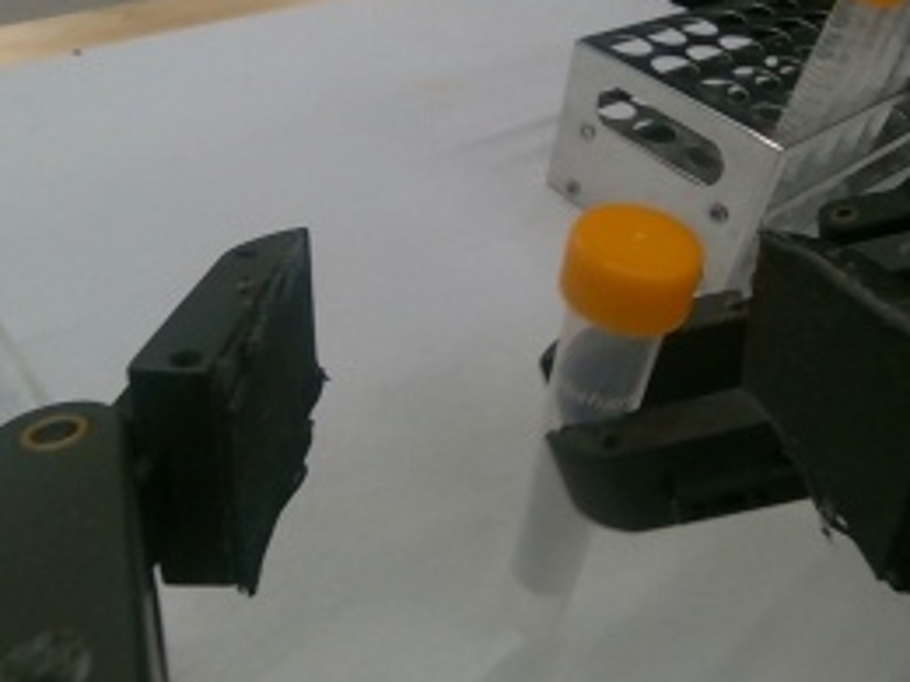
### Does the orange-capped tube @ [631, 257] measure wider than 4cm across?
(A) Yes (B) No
B

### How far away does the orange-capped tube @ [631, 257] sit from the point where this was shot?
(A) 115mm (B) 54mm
A

